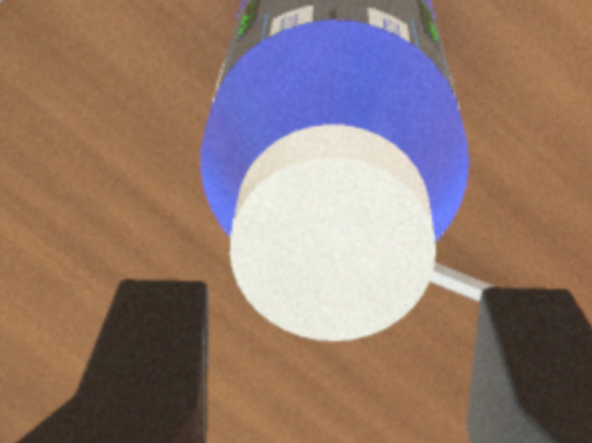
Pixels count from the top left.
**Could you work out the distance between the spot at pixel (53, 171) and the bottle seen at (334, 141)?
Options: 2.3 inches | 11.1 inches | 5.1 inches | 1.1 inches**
5.1 inches

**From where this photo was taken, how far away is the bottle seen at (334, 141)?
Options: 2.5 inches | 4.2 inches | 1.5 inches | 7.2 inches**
7.2 inches

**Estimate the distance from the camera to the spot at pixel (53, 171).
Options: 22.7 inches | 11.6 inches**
11.6 inches

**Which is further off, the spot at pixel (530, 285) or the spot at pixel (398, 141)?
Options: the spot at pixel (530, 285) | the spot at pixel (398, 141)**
the spot at pixel (530, 285)

